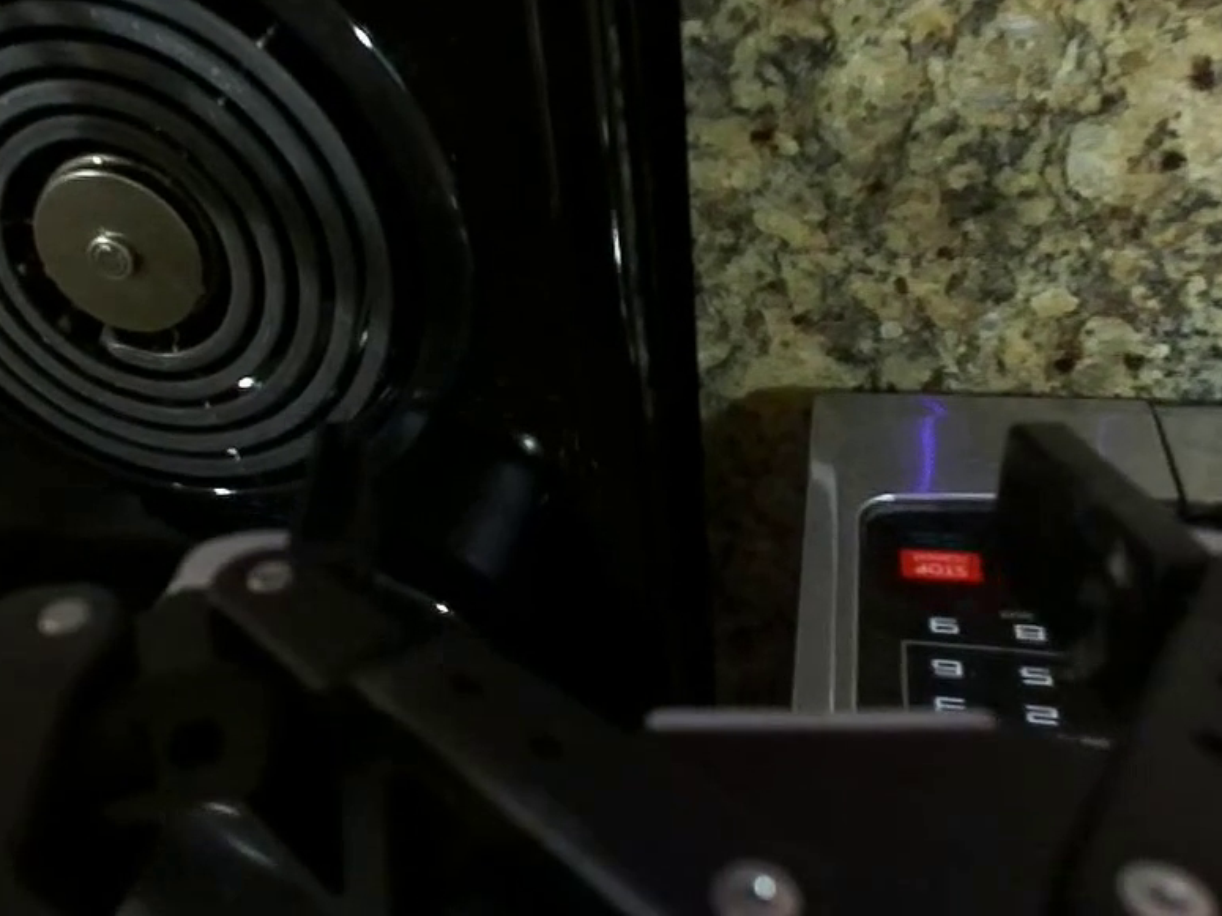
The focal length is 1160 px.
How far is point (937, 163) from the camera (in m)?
0.351
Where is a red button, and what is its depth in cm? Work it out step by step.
Position in the image: (948, 566)
Endpoints: (900, 563), (982, 568)
Apparent size = √((982 − 900)² + (568 − 563)²) = 82 px
Physical size ≈ 2.1 cm
Distance from the camera = focal length × physical size ÷ apparent size = 1160 × 2.1 ÷ 82 = 29.7 cm
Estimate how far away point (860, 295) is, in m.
0.382
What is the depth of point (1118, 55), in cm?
32.1
